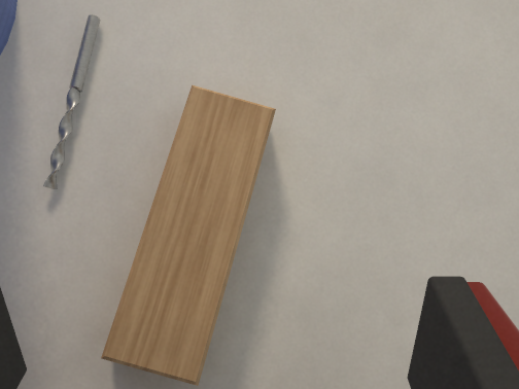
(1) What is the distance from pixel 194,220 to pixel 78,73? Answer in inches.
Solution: ~2.1 in
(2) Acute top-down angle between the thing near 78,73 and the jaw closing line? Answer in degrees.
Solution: ~82 degrees
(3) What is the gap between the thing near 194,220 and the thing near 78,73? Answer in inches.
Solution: ~1.0 in
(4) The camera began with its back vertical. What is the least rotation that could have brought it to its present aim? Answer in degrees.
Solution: ~75 degrees
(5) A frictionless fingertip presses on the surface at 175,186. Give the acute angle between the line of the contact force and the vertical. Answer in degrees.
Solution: ~0 degrees
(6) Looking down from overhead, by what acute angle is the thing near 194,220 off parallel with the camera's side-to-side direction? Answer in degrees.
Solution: ~75 degrees
